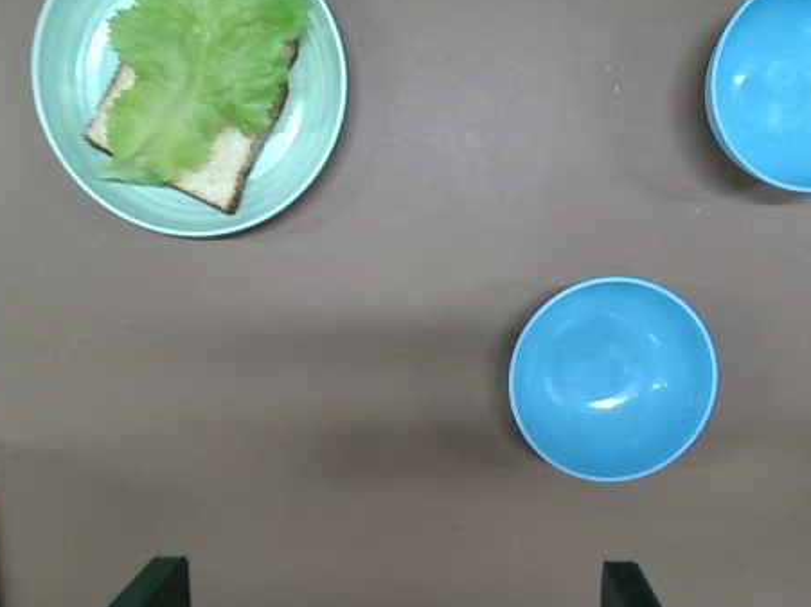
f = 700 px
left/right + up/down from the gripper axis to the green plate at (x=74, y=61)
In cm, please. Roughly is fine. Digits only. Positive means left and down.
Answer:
+23, -20
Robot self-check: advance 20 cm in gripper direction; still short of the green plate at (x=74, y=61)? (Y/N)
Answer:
Y
